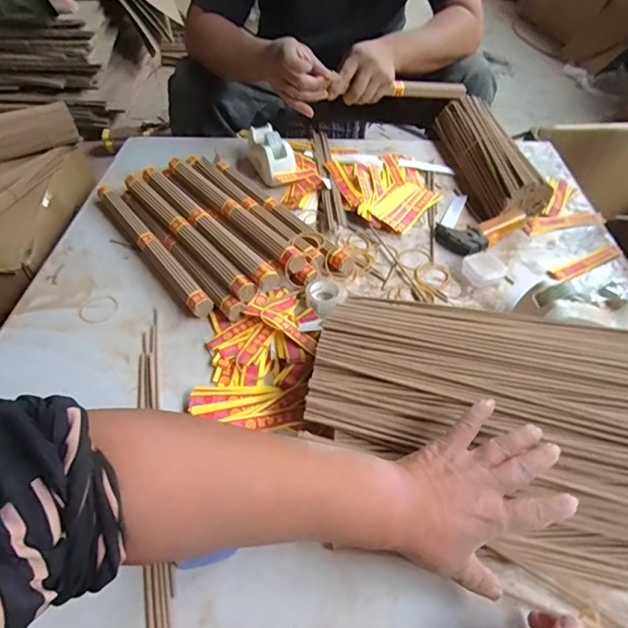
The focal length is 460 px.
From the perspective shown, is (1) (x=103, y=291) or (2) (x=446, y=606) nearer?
(2) (x=446, y=606)

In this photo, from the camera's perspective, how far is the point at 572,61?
208.2 cm

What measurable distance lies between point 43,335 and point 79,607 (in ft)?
0.975

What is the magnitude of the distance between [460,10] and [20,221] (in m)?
0.865

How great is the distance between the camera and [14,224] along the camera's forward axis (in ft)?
2.359

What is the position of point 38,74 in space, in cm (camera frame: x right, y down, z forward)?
(-89.4, -77.6, 147.8)

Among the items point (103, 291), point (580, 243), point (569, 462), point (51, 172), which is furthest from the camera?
point (51, 172)

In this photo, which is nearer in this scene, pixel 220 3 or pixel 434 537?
pixel 434 537

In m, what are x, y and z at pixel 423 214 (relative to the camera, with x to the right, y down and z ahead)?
(0.164, -0.149, 0.683)

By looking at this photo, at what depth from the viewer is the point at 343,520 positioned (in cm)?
26.8

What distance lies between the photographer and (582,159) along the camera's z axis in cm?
94.7

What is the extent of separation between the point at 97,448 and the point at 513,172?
0.659 metres

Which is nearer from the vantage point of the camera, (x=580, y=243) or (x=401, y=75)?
(x=580, y=243)

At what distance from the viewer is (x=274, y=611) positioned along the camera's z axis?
0.346 meters

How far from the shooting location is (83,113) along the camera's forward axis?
1.527 m

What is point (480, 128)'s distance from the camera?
0.758 metres

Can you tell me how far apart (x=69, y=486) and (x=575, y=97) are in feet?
7.587

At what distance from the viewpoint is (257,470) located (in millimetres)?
247

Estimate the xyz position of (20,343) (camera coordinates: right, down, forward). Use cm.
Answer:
(-33.5, 3.3, 52.0)

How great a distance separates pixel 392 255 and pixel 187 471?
456mm

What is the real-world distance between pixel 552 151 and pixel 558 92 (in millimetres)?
1449

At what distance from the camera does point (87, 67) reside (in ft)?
4.924

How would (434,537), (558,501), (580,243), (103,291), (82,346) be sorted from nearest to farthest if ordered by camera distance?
1. (434,537)
2. (558,501)
3. (82,346)
4. (103,291)
5. (580,243)
